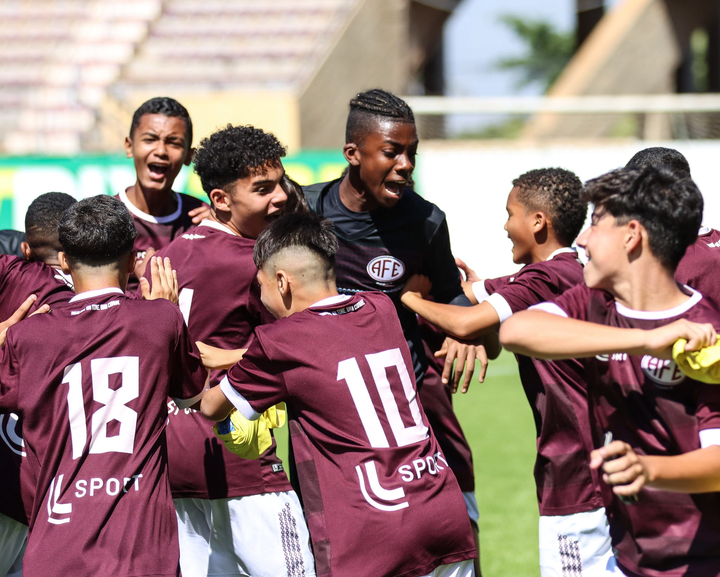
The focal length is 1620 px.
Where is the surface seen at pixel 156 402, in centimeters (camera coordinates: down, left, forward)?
(40, 71, 569)

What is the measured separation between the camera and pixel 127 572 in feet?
17.5

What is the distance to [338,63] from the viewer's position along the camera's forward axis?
3537cm

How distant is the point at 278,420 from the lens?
6.73 meters

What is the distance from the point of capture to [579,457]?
6773 mm

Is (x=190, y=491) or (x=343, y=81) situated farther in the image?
(x=343, y=81)

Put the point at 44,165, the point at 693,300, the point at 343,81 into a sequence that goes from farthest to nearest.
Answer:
the point at 343,81 > the point at 44,165 > the point at 693,300

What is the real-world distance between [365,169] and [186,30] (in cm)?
3086

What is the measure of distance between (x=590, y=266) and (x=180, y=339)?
1.67 m

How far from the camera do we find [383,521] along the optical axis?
5.26m

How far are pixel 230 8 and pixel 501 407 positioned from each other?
2244cm

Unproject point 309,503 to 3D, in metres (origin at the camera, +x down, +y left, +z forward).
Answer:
(0.74, 0.17, 5.59)

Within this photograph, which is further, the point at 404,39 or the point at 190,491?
the point at 404,39

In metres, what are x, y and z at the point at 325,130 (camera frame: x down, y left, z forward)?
(-3.22, 0.71, 33.22)

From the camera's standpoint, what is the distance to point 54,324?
5.59m

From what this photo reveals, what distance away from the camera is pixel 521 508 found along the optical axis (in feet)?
39.6

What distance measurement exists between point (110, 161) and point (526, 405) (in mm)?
8052

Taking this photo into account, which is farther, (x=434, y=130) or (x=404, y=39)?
(x=404, y=39)

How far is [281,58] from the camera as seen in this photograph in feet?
121

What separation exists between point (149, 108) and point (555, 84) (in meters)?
37.0

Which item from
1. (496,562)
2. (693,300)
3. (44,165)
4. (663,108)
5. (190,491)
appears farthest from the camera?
(663,108)

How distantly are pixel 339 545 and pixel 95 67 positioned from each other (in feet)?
102

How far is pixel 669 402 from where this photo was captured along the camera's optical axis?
15.5ft
